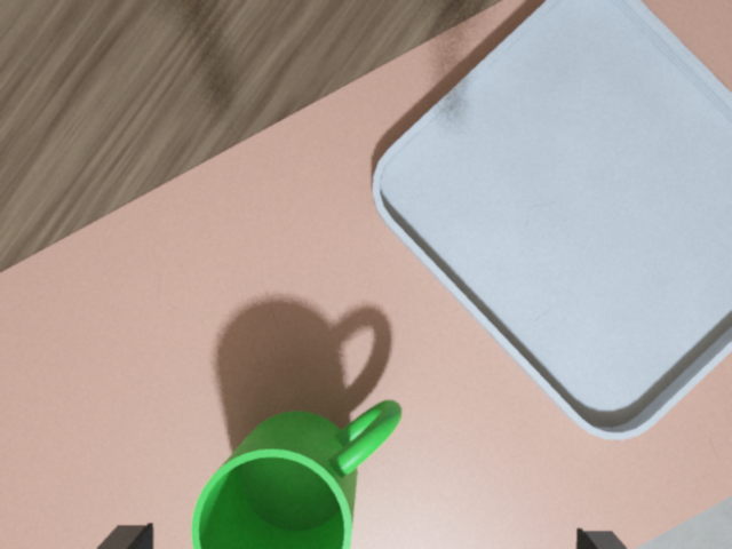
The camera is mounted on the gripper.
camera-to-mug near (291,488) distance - 323mm
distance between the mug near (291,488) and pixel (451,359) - 109mm
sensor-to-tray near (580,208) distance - 327mm
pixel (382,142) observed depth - 333mm
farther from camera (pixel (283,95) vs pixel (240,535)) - pixel (283,95)
